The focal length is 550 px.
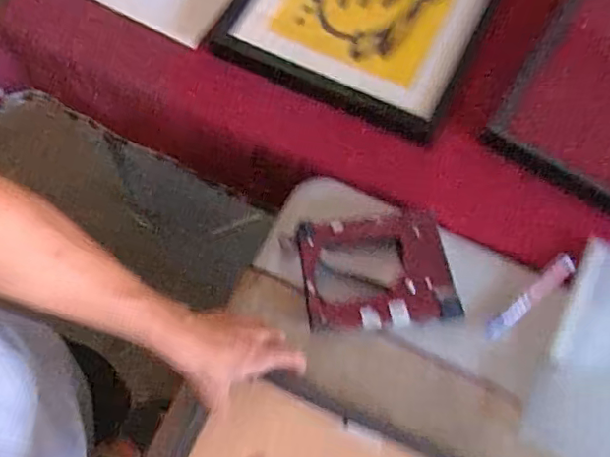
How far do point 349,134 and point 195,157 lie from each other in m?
0.241

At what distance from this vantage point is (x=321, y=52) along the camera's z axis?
721 mm

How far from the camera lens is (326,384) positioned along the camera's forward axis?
1.910 feet

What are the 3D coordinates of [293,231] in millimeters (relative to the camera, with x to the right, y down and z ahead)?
(-15, 4, 621)

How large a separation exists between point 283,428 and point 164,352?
182mm

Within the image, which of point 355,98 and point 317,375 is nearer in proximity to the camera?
point 317,375

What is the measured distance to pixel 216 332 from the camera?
19.04 inches

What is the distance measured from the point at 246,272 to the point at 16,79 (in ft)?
1.651

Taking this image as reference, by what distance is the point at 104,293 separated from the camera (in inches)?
16.49

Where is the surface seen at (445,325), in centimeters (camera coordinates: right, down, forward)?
(14.9, 10.6, 61.6)

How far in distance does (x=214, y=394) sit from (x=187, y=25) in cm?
50.0

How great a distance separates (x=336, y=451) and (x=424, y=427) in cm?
9.5

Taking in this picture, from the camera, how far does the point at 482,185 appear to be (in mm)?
710

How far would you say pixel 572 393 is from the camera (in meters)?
0.606

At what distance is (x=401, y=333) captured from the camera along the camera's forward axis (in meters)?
0.608

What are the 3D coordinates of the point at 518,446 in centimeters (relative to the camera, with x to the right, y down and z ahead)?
(21.4, 22.1, 58.0)

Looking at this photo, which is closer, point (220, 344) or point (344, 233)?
point (220, 344)

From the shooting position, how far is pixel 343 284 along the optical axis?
1.994ft

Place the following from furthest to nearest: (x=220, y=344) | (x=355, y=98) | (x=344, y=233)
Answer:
(x=355, y=98), (x=344, y=233), (x=220, y=344)

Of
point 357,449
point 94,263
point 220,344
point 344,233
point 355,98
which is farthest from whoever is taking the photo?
point 355,98

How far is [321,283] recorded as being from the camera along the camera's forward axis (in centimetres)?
60.4

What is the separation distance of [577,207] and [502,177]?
0.091 m
